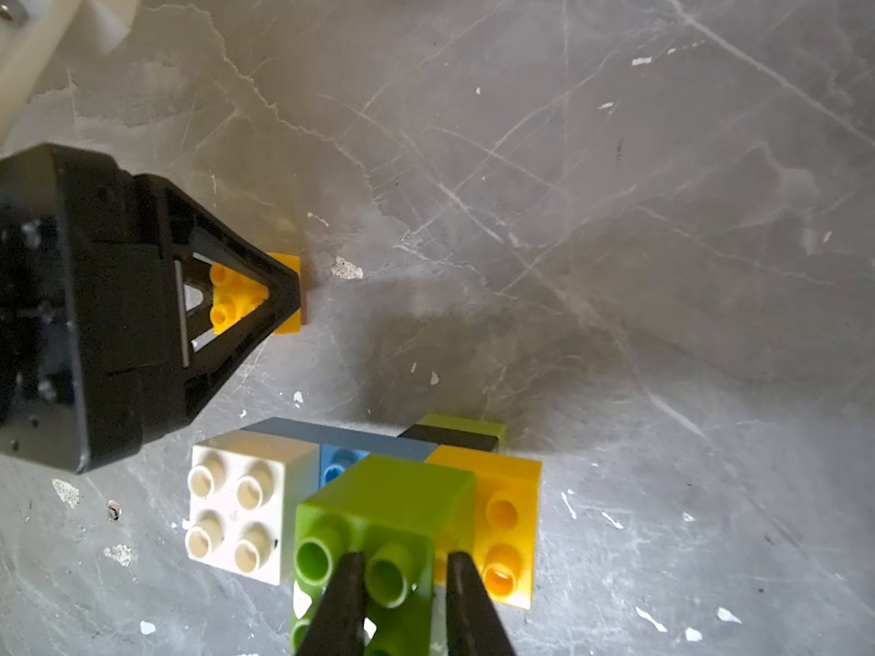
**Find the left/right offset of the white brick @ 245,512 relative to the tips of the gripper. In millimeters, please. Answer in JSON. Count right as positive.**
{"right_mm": -42}

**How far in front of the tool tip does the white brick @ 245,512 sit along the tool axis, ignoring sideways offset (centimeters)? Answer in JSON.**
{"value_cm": 2.5}

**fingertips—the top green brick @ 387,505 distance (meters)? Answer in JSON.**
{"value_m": 0.015}

